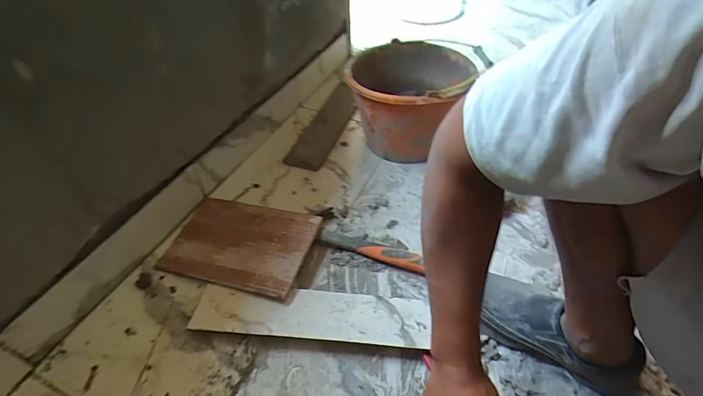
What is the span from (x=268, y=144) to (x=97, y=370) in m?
0.596

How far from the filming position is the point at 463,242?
38.5 centimetres

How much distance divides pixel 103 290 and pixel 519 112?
0.715m

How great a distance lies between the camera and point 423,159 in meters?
0.916

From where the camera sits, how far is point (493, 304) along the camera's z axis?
59.0 centimetres

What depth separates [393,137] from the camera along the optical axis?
0.877 meters

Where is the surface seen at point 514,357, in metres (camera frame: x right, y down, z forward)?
(0.254, 0.248, 0.593)

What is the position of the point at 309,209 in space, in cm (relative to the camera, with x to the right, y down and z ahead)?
(-8.9, 2.5, 81.8)

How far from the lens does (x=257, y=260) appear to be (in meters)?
0.691

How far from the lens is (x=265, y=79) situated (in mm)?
1078

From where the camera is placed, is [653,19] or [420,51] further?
[420,51]

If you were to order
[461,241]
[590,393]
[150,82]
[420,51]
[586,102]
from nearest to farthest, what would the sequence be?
[586,102] < [461,241] < [590,393] < [150,82] < [420,51]

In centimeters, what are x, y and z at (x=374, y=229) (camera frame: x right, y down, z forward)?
(4.7, 6.4, 77.6)

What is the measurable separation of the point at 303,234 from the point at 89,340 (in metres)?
0.387

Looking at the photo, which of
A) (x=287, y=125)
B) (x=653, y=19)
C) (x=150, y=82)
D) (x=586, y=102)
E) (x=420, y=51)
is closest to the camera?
(x=653, y=19)

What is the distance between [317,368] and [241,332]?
13.2 cm

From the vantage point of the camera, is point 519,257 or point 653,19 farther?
point 519,257

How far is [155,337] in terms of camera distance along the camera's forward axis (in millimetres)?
621

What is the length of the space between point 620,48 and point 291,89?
96.1 cm

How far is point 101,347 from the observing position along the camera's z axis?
613 millimetres

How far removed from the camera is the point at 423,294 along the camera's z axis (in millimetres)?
672

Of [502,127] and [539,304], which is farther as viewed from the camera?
[539,304]

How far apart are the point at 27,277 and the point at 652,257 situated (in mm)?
761
